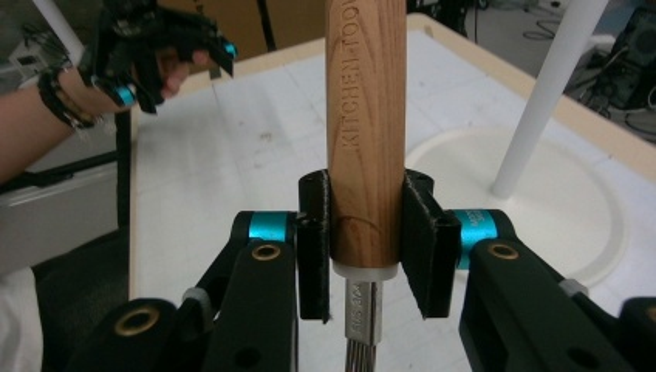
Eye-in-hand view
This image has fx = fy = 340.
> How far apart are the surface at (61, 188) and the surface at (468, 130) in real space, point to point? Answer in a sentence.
The direct distance between the surface at (61, 188) and the surface at (468, 130) works out to 165.1 cm.
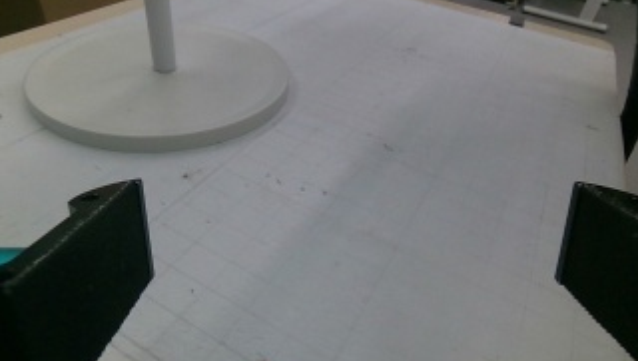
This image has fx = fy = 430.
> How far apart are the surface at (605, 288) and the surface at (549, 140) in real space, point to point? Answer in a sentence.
The direct distance between the surface at (605, 288) and the surface at (549, 140) works out to 33.5 cm.
